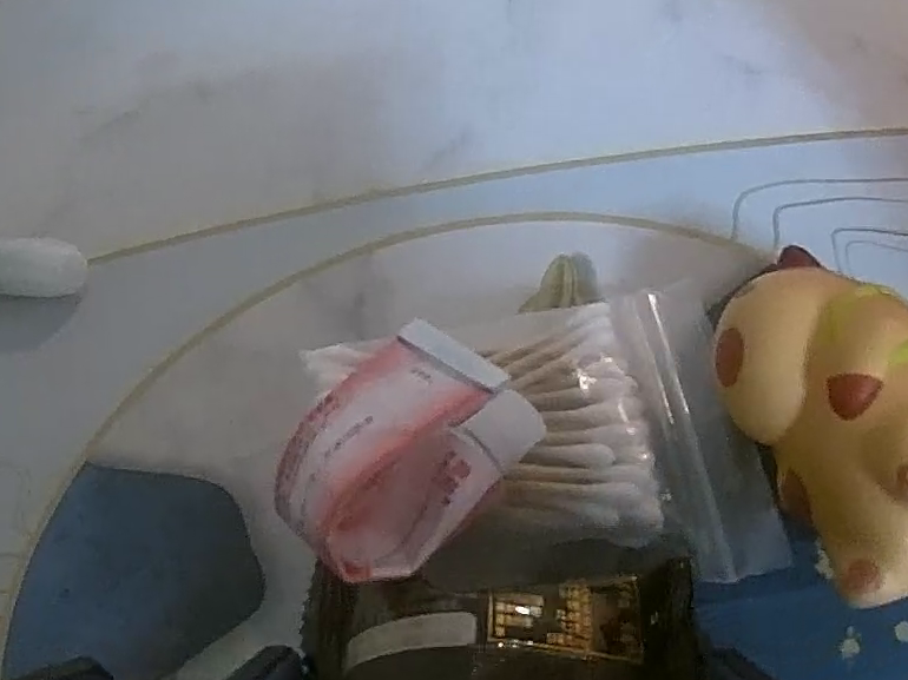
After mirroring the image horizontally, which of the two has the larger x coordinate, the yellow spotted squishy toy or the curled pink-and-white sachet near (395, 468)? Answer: the curled pink-and-white sachet
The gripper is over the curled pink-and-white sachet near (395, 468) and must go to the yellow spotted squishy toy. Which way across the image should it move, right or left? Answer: right
